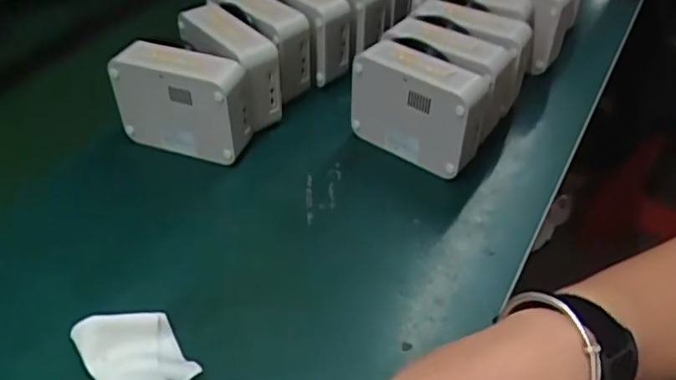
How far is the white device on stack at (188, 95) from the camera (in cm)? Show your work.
Opposite edges: (109, 78), (249, 114)
Physical span: about 14.7 cm
Span in the image = sqrt((249 - 109)^2 + (114 - 78)^2) = 145 px
Focal length: about 610 px
Distance = focal length * physical span / span in the image = 610 * 14.7 / 145 = 61.8 cm
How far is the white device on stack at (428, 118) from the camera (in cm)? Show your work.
Opposite edges: (351, 83), (480, 134)
Physical span: about 13.7 cm
Span in the image = sqrt((480 - 351)^2 + (134 - 83)^2) = 139 px
Distance = focal length * physical span / span in the image = 610 * 13.7 / 139 = 60.1 cm
